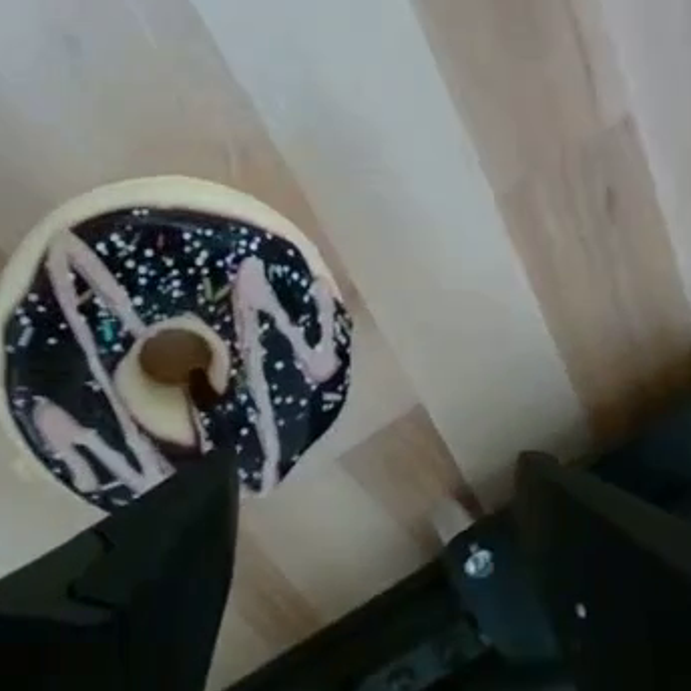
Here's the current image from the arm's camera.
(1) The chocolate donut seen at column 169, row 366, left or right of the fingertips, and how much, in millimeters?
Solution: 45 mm to the left.
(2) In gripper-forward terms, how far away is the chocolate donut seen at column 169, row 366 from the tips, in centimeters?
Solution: Roughly 4.7 cm.
